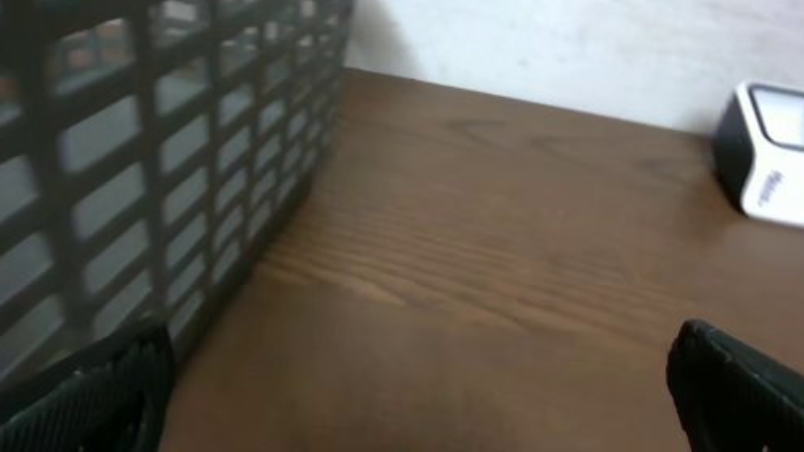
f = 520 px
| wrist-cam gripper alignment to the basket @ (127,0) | left by 7.6cm / up by 5.1cm |
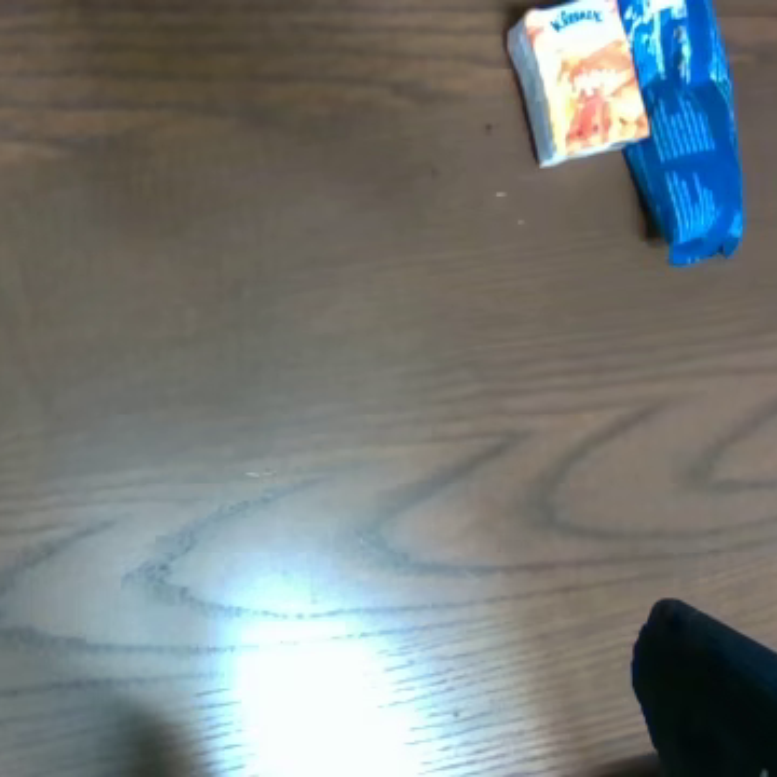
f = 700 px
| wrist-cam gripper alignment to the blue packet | right by 19.7cm / up by 2.1cm |
